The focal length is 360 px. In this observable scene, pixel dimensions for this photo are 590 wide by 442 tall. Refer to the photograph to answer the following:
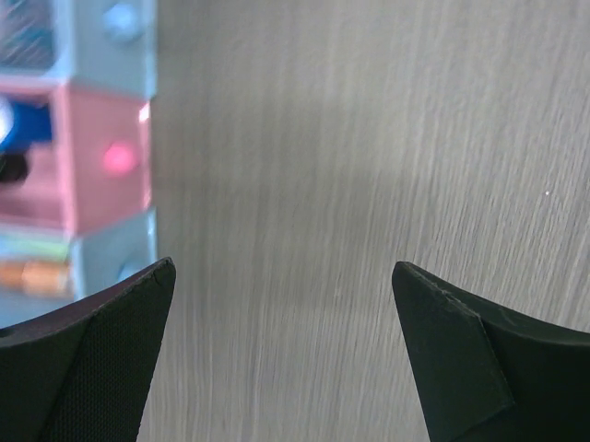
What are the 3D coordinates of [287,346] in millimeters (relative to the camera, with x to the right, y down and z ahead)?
(-6, 91, 265)

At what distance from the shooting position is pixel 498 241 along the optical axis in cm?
23.0

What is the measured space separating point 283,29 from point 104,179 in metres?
0.138

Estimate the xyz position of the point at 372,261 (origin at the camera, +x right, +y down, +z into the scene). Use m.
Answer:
(0.052, 0.026, 0.243)

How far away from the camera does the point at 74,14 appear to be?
0.160 metres

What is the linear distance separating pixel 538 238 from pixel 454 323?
172 mm

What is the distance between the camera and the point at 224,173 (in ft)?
0.800

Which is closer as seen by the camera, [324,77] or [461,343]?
[461,343]

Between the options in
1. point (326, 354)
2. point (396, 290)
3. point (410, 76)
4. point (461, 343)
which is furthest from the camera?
point (326, 354)

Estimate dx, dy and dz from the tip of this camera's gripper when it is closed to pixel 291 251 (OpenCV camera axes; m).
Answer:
(0.001, 0.002, 0.100)

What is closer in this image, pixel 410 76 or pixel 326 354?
pixel 410 76

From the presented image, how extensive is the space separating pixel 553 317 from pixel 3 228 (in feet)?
1.302

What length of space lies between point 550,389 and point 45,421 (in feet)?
0.308

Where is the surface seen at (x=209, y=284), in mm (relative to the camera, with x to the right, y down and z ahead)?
(-62, 44, 262)

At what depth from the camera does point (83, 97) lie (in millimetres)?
176

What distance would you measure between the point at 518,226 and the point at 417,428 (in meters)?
0.163

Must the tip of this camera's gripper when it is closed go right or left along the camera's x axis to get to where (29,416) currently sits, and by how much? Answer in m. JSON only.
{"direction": "left", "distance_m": 0.045}

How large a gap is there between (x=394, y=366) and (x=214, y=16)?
0.864 ft

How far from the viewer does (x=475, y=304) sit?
3.82 inches

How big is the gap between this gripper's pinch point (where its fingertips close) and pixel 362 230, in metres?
0.103

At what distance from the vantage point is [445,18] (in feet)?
0.682

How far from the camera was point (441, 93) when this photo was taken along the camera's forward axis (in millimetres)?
217

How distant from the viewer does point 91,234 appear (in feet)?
0.622

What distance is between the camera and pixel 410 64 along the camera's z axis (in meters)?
0.215

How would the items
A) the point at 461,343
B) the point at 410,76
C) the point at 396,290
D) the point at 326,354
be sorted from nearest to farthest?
the point at 461,343 → the point at 396,290 → the point at 410,76 → the point at 326,354

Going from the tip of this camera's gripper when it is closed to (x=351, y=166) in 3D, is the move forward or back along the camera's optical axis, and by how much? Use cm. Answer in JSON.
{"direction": "forward", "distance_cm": 8.3}

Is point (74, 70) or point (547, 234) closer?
point (74, 70)
